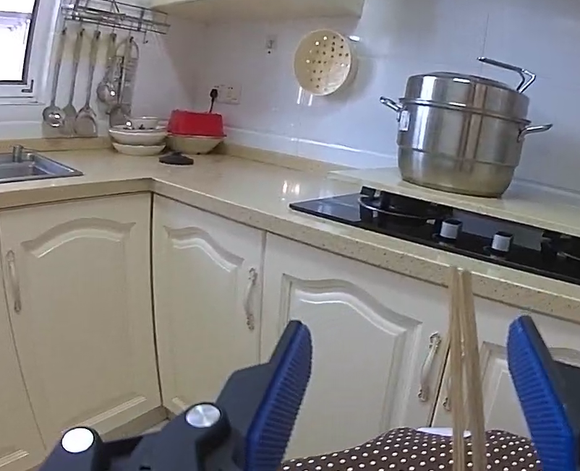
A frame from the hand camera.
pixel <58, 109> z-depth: 1378 millimetres.
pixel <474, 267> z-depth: 666 millimetres.
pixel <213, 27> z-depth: 1748 millimetres.
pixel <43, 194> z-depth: 896 millimetres.
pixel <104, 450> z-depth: 82 millimetres.
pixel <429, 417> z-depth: 740 millimetres.
